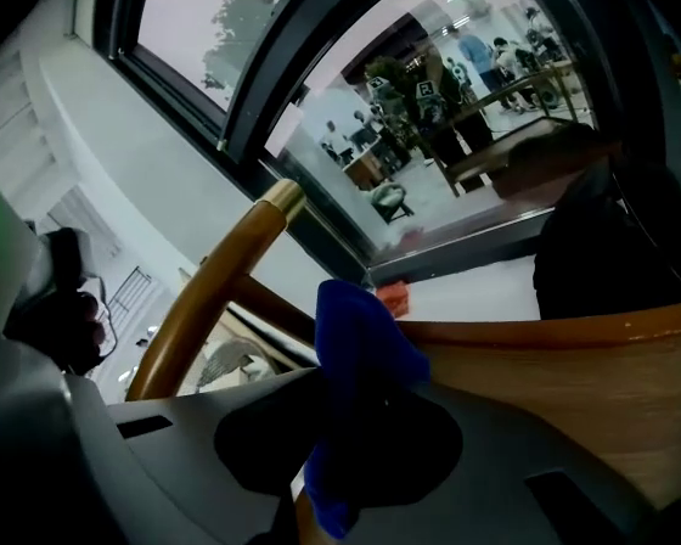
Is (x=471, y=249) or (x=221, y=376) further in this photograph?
(x=221, y=376)

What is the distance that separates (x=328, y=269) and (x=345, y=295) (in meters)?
0.52

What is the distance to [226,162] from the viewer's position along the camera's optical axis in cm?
45.0

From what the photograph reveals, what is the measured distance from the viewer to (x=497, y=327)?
7.5 centimetres

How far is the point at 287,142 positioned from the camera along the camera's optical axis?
0.61 meters

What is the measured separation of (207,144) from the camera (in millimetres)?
410

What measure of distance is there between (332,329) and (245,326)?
0.79 m

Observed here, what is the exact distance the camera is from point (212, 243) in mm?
409

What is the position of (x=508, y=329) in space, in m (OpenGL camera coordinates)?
(0.086, -0.028, -0.071)

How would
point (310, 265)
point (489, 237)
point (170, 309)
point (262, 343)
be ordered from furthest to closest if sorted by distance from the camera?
point (262, 343)
point (310, 265)
point (489, 237)
point (170, 309)

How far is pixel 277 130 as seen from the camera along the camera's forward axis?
57.8 centimetres

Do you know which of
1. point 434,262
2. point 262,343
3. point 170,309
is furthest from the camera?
point 262,343

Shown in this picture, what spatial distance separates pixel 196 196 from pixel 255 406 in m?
0.55

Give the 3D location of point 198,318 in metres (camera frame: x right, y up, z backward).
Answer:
(-0.076, -0.024, -0.082)

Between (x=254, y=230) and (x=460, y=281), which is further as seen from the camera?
(x=460, y=281)

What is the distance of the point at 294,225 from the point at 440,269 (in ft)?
1.50

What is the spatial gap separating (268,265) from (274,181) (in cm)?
27.8

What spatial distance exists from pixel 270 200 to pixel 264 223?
0.02 metres

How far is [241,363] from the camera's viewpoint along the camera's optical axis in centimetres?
63.8

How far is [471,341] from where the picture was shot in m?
0.09

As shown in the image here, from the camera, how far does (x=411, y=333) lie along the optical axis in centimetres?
11.7

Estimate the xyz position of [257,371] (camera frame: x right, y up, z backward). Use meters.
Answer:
(-0.319, -0.377, -0.612)
